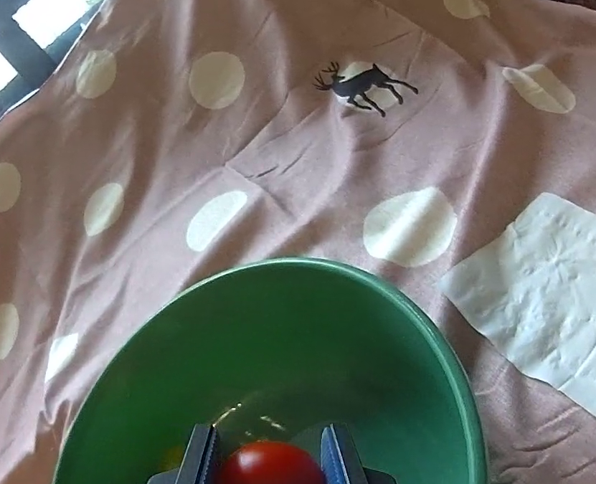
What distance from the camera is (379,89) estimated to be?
0.402 metres

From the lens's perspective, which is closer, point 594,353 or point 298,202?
point 594,353

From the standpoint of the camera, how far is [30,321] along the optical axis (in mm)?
432

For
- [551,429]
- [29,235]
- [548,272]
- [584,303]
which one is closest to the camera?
[551,429]

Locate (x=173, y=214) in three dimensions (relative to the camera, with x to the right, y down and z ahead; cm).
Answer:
(-12.3, -3.0, 43.3)

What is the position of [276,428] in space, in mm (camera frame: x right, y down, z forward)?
(-11, 97, 216)

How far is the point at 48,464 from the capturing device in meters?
0.269

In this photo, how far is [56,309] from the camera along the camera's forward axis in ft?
1.403

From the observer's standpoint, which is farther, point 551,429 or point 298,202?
point 298,202

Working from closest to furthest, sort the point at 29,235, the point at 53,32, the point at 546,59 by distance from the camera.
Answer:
the point at 546,59 < the point at 29,235 < the point at 53,32

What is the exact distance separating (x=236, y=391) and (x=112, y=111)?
1.363ft

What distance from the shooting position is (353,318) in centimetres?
17.9

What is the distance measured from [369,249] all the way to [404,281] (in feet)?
0.123

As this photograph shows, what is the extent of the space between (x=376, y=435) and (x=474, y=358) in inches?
2.40

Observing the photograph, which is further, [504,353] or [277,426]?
[277,426]

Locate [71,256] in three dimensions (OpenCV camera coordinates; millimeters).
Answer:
(-257, 8, 459)

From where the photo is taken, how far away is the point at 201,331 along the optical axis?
0.708ft

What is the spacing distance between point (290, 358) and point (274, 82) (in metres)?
0.324

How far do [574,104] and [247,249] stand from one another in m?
0.297

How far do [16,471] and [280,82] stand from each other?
0.440 meters

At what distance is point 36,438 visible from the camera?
10.72 inches

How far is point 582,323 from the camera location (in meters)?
0.184

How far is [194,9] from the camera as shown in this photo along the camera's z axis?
0.463 meters
